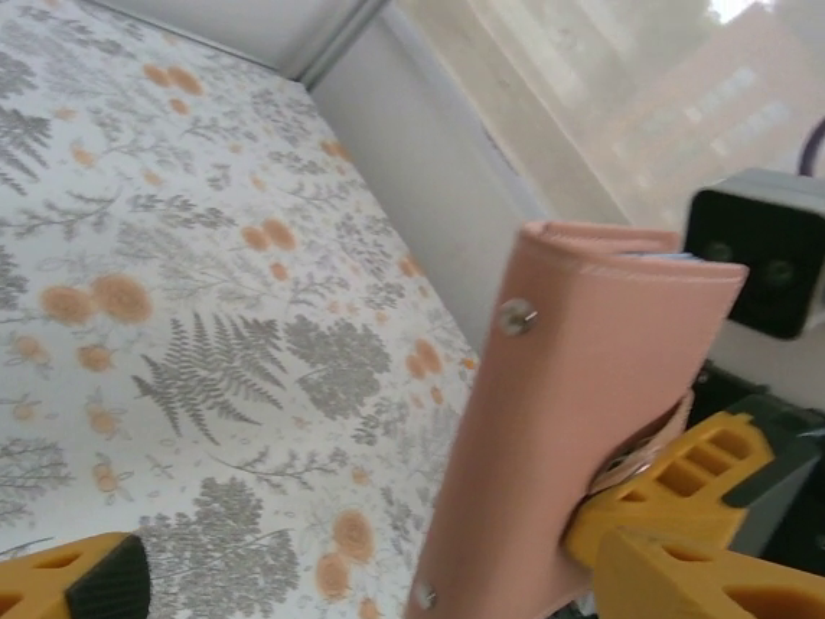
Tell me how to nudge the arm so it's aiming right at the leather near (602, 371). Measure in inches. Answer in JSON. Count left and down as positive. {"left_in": -1.9, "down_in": -0.6}
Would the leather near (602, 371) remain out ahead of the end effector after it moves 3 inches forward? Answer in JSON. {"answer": false}
